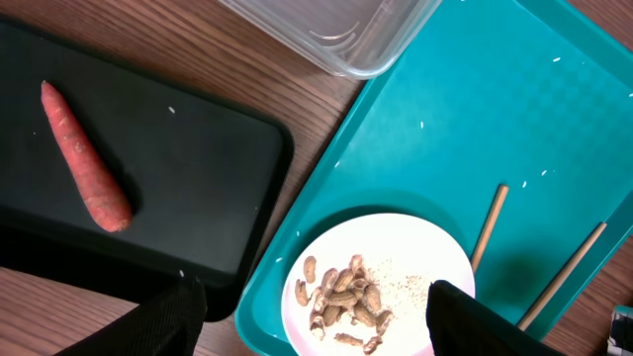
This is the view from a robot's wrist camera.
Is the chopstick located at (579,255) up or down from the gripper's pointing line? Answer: down
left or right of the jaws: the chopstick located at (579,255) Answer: right
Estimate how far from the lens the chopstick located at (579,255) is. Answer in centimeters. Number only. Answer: 32.9
